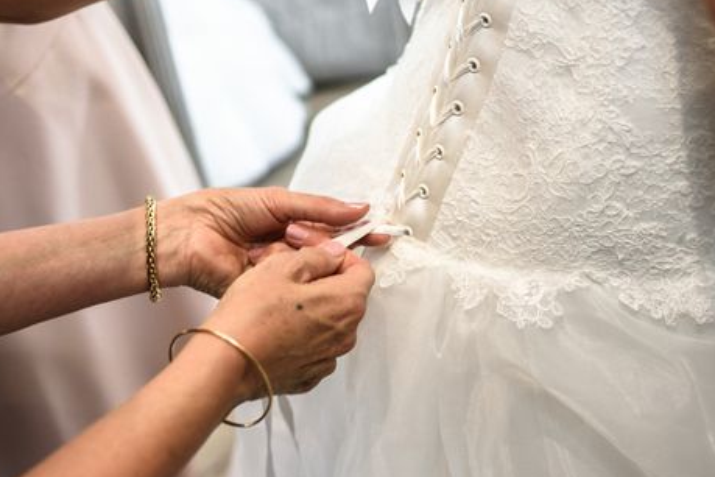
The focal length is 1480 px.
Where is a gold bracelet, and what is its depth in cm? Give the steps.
Position in the image: (151, 250)
Edges: (150, 195), (154, 303)
Span in pixels = sqrt((154 - 150)^2 + (303 - 195)^2) = 108 px
Physical span: about 6.5 cm
Distance = focal length * physical span / span in pixels = 1480 * 6.5 / 108 = 89.1 cm
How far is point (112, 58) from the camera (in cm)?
121.3
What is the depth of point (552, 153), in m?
0.800
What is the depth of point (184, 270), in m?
0.886
